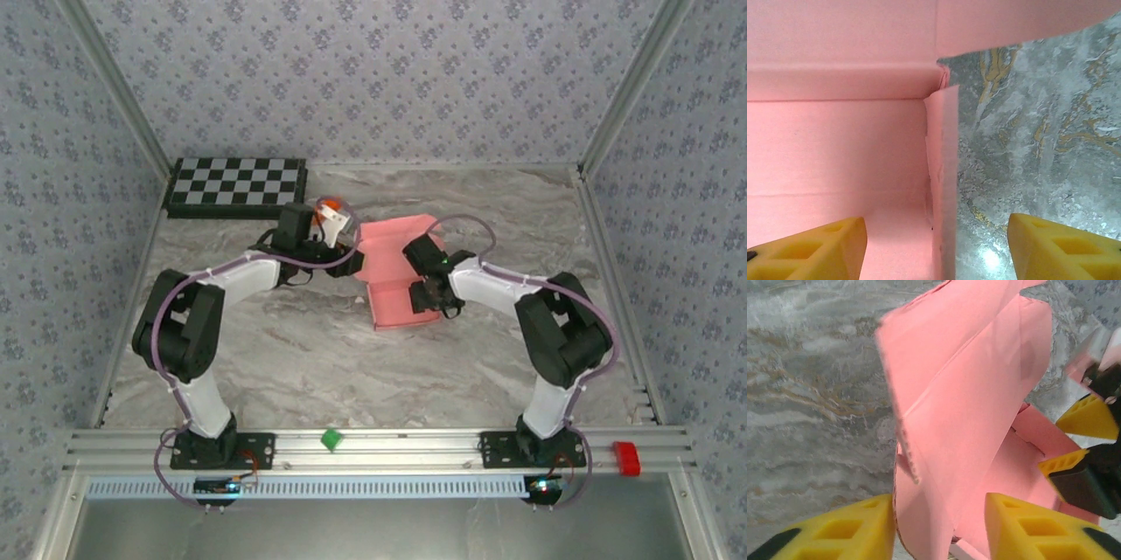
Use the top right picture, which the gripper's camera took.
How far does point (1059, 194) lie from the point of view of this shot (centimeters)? About 11.4 cm.
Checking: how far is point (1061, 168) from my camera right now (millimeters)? I'd say 112 mm.
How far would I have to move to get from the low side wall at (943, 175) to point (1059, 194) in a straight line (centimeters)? Around 8.0 cm, point to point.
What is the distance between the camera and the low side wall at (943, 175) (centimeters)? It's about 6.6 cm away.
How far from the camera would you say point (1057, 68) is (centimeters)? About 10.6 cm from the camera.
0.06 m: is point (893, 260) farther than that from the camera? Yep
